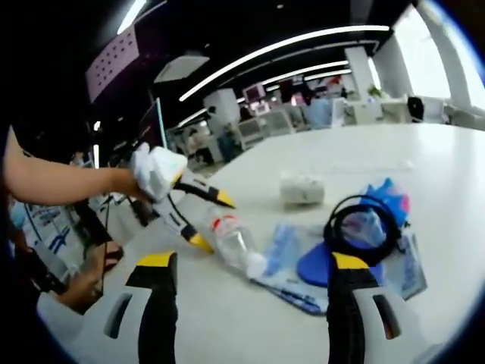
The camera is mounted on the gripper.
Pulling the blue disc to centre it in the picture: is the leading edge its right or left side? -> left
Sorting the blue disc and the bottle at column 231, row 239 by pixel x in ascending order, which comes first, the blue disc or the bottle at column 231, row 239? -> the bottle
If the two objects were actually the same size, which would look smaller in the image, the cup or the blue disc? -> the cup
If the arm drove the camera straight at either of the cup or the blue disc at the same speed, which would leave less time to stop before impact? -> the blue disc
